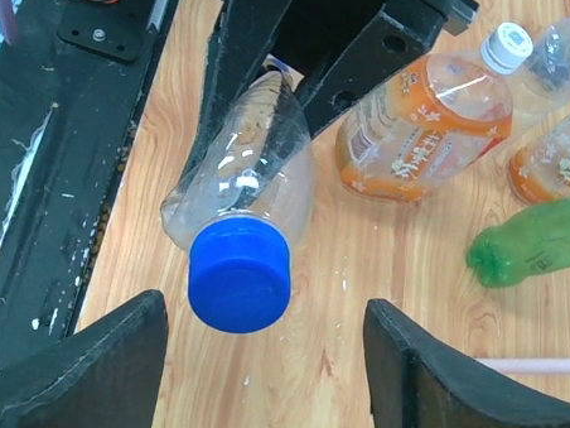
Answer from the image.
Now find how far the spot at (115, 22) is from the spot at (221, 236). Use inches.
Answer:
approximately 16.4 inches
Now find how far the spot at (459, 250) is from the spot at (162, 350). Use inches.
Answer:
approximately 17.9 inches
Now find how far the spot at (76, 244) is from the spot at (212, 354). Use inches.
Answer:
approximately 5.4 inches
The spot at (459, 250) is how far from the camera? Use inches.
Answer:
approximately 21.5 inches
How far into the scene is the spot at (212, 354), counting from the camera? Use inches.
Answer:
approximately 16.7 inches
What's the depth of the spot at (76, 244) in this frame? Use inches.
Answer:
approximately 16.6 inches
